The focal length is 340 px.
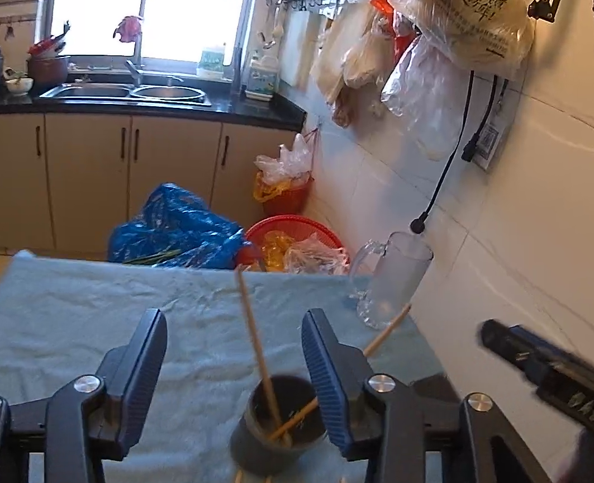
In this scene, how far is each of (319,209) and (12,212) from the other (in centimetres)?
136.2

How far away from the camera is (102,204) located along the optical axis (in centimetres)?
130.2

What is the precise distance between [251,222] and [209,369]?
1.23m

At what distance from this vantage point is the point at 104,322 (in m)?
0.41

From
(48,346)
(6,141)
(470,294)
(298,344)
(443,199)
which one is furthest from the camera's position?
(6,141)

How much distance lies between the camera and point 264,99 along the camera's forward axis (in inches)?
66.51

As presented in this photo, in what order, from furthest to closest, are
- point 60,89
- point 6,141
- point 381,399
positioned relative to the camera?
point 60,89 > point 6,141 > point 381,399

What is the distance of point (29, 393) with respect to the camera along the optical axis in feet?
0.91

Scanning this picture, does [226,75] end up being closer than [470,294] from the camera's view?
No

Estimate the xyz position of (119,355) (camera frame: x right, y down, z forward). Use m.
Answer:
(-0.048, 0.033, 0.083)

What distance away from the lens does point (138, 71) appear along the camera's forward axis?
4.560ft

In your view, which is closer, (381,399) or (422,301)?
(381,399)

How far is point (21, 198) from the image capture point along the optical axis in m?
1.14

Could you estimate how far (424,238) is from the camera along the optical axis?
2.533ft

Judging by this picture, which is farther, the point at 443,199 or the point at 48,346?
the point at 443,199

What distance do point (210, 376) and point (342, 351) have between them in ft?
1.17

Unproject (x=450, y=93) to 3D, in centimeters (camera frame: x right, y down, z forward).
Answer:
(33.6, -30.0, 62.6)

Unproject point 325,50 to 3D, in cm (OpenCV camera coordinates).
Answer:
(12.3, -65.6, 106.6)

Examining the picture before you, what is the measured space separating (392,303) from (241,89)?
1509 millimetres

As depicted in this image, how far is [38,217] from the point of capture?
1224 mm

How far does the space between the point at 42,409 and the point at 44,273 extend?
1.640ft

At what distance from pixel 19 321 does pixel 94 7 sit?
180.7cm

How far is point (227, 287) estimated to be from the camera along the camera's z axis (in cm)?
55.2
